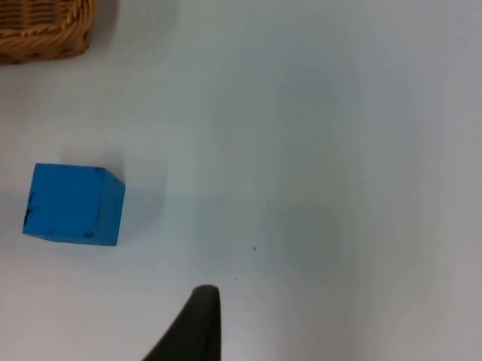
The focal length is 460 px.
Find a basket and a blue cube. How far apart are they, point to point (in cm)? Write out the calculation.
Basket: pixel (46, 33), depth ≈ 31.9 cm
Blue cube: pixel (71, 205), depth ≈ 30.7 cm
Offset across the image ≈ 12.1 cm
Depth offset = 31.9 - 30.7 = 1.2 cm
Straight-line distance = sqrt(offset across the image^2 + depth offset^2) = sqrt(12.1^2 + 1.2^2) = 12.2 cm
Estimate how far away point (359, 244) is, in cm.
34.2
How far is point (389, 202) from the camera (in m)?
0.35
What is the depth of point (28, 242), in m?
0.35
